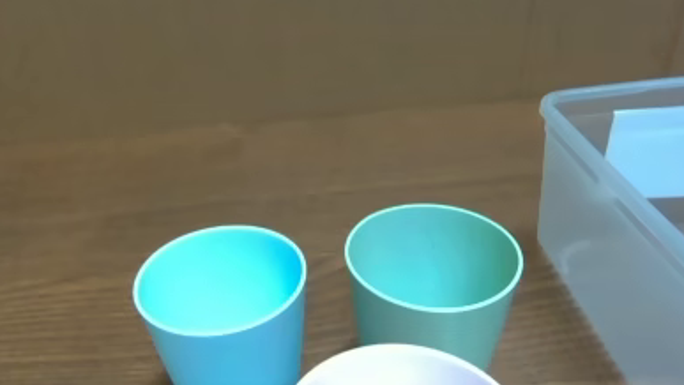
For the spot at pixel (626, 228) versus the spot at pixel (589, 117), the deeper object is the spot at pixel (589, 117).
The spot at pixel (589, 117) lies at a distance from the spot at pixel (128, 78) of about 16.4 inches.
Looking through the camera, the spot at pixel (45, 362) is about 12.2 inches away.
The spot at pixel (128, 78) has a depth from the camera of 22.1 inches.
